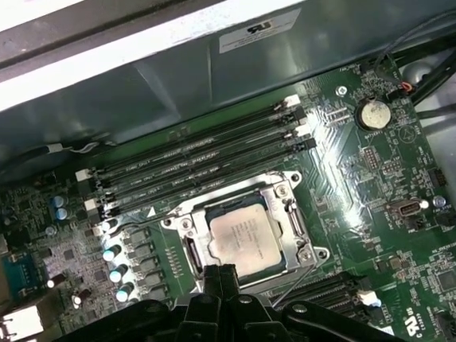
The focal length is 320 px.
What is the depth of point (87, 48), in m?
0.077
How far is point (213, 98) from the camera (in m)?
0.198
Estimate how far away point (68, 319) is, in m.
0.223
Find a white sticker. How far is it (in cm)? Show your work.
Position in the image: (282, 23)
Edge pixels: (219, 45), (297, 18)
Size in pixels = √((297 − 219)² + (45 − 18)²) = 83 px
True size ≈ 3.0 cm
Distance from the camera = focal length × true size / size in pixels = 320 × 3.0 / 83 = 11.6 cm
